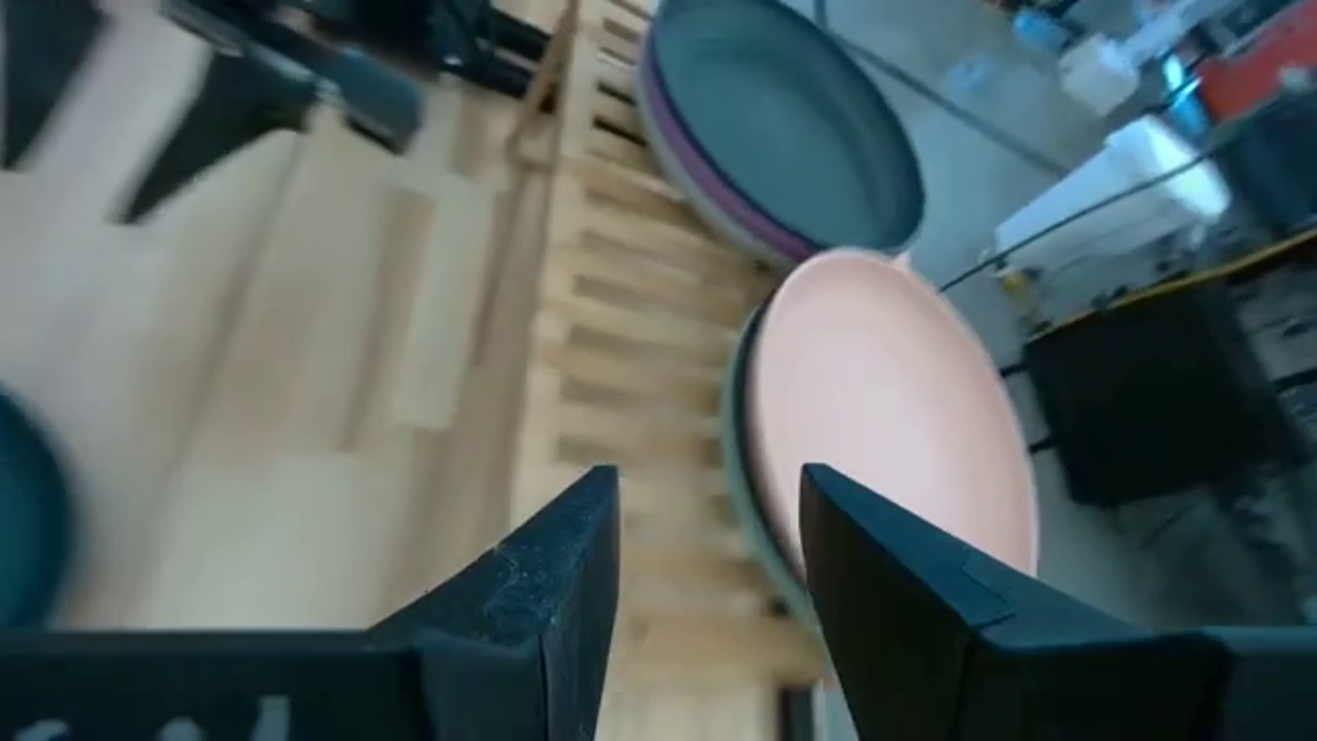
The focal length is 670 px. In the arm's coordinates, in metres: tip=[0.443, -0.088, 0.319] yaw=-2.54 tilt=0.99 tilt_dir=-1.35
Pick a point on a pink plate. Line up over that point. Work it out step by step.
Pink plate: pixel (875, 394)
Going straight down, the gripper lands at: (372, 676)
Offset right in the picture ≈ 0.183 m
Offset up in the picture ≈ 0.123 m
Picture right, in the arm's axes = (cos(yaw), sin(yaw)) = (cos(-2.54), sin(-2.54)) = (-0.824, -0.566)
Picture up, in the arm's axes = (-sin(yaw), cos(yaw)) = (0.566, -0.824)
Move = offset right * picture right + offset up * picture up = 0.183 * (-0.824, -0.566) + 0.123 * (0.566, -0.824) = (-0.081, -0.205) m
Target = tip + move = (0.443, -0.088) + (-0.081, -0.205) = (0.362, -0.293) m
Distance to move = sqrt((-0.081)^2 + (-0.205)^2) = 0.220 m
Lined up already (within 0.02 m)? 0.220 >= 0.02, so no
